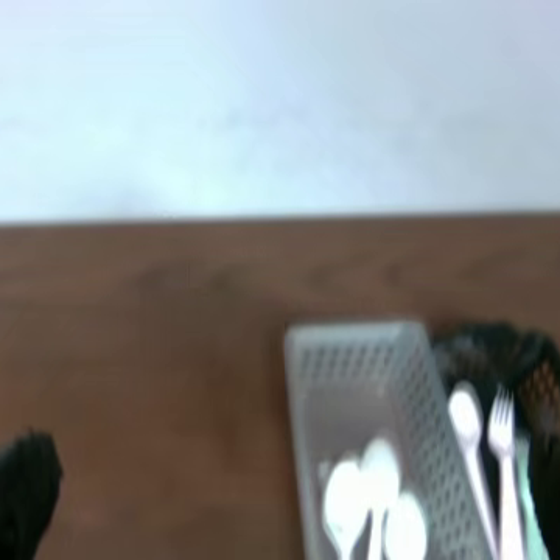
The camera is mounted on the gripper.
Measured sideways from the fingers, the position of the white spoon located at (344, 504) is 49 millimetres right.
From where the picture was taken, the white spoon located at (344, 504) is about 437 millimetres away.
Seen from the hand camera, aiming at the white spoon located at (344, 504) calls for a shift down.
